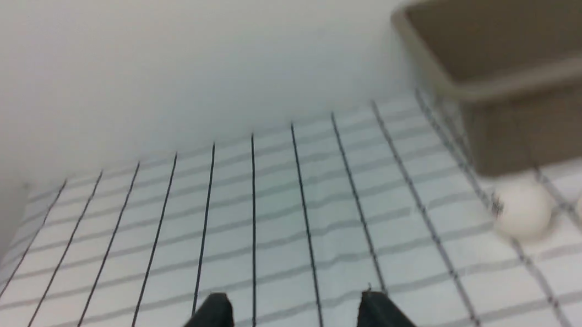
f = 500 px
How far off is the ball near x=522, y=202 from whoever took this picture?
It's about 36.0 centimeters away.
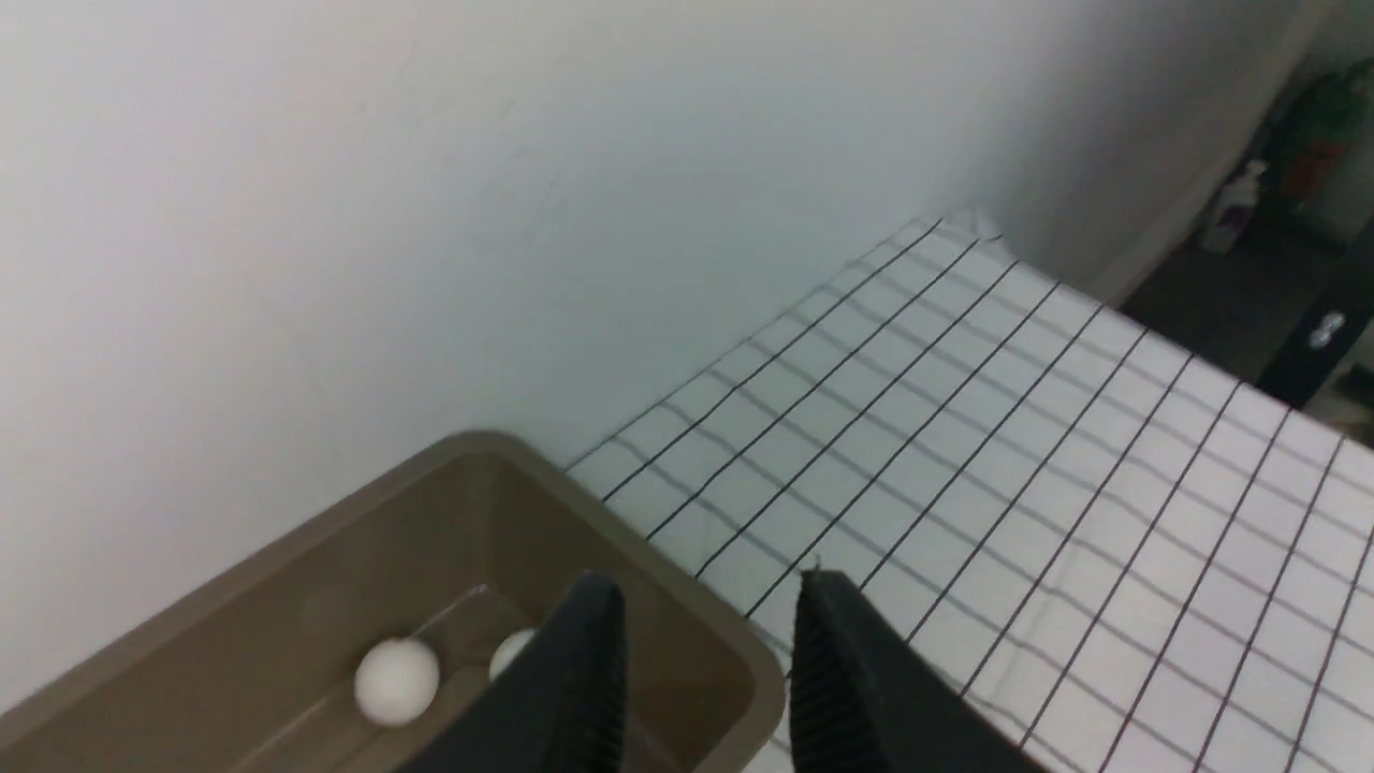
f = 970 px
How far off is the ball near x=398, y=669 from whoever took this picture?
It's about 47.7 centimeters away.
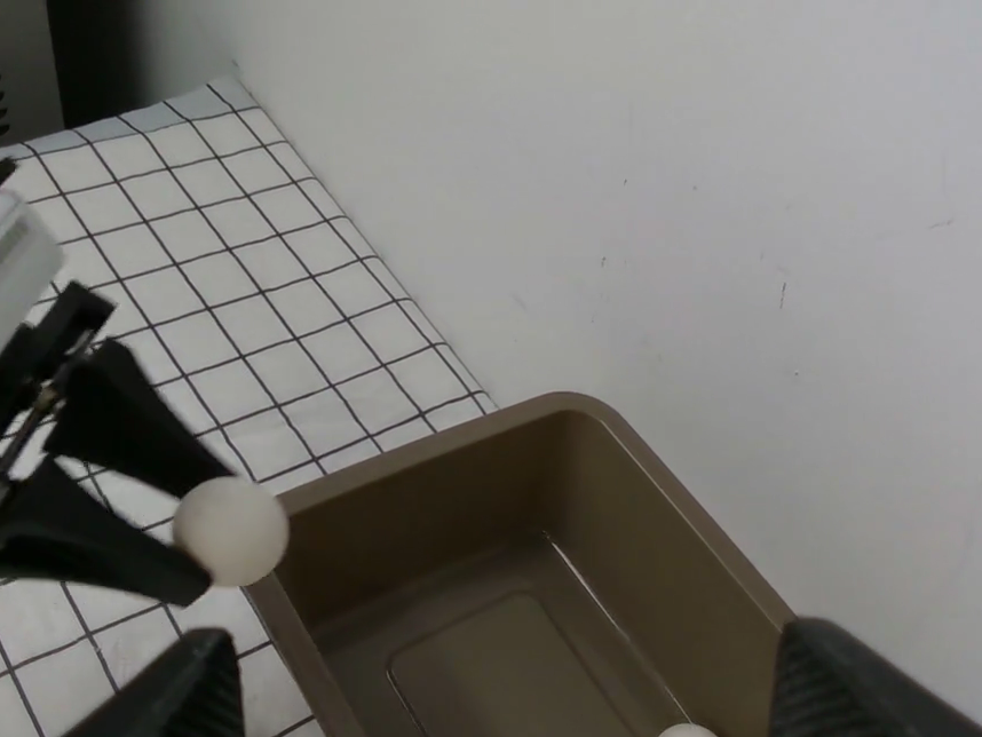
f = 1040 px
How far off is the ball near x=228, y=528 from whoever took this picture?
It's about 36.1 centimeters away.
